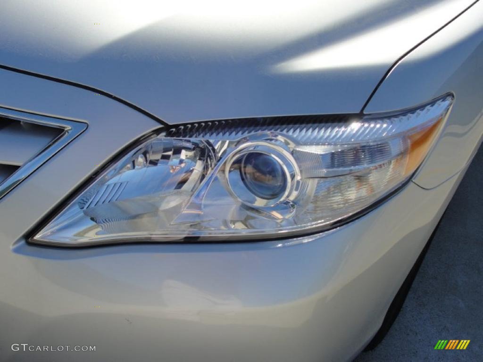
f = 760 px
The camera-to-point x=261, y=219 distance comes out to 87.1 cm.
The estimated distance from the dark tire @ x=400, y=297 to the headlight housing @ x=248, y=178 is 40.8 cm.
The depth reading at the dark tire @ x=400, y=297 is 116.0 cm.
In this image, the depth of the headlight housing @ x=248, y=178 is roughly 87.8 cm.
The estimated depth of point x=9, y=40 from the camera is 90.0 cm.
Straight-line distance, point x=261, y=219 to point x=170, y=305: 14.0 cm.
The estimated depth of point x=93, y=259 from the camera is 85.7 cm.
